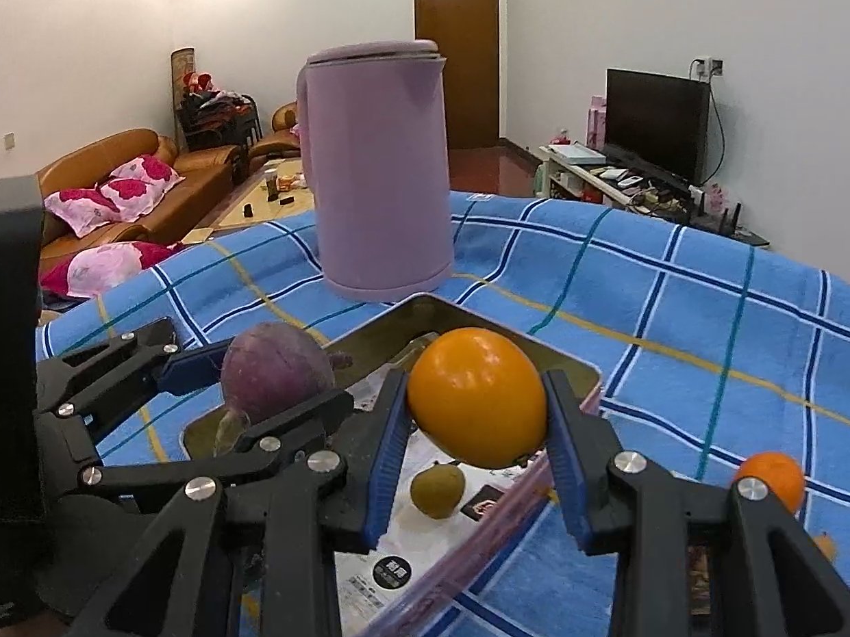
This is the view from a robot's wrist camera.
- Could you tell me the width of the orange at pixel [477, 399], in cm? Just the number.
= 4.0
